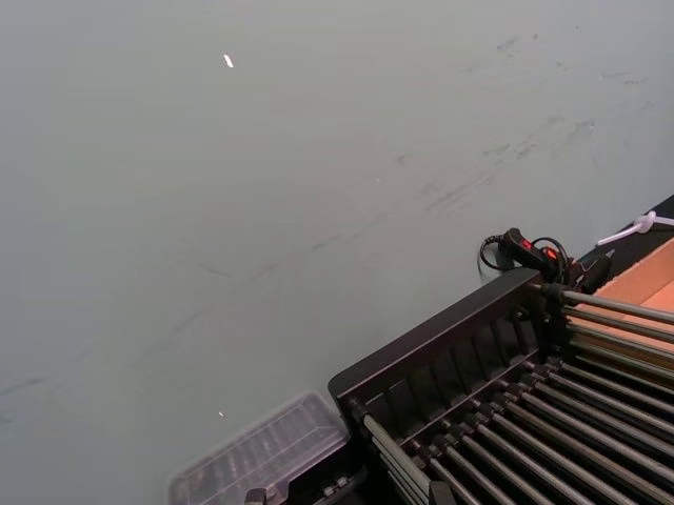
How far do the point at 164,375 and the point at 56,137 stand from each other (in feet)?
0.742

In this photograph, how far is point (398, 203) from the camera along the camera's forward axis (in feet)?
1.460

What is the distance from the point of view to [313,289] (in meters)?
0.427

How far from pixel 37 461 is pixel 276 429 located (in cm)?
21.6

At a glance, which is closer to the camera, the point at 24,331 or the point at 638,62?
the point at 24,331

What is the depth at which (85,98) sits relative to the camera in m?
0.326

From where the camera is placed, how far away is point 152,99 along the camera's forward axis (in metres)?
0.339

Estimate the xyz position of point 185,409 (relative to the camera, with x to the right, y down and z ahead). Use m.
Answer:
(-0.153, 0.155, 0.410)

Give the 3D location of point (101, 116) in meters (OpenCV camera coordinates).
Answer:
(-0.192, -0.110, 0.332)

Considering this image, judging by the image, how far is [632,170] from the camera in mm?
576

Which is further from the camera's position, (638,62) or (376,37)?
(638,62)

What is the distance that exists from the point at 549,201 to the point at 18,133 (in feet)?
1.821

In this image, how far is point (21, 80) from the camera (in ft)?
1.020

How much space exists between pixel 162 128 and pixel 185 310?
0.164 m

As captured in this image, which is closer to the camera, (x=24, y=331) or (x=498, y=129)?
(x=24, y=331)

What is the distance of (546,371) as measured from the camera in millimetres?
378

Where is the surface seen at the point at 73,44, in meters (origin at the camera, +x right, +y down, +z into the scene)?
(-0.203, -0.158, 0.314)

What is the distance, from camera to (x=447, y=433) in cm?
36.5

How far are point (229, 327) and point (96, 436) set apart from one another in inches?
6.21

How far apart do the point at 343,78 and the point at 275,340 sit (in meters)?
0.264

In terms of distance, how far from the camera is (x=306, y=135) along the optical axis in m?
0.391
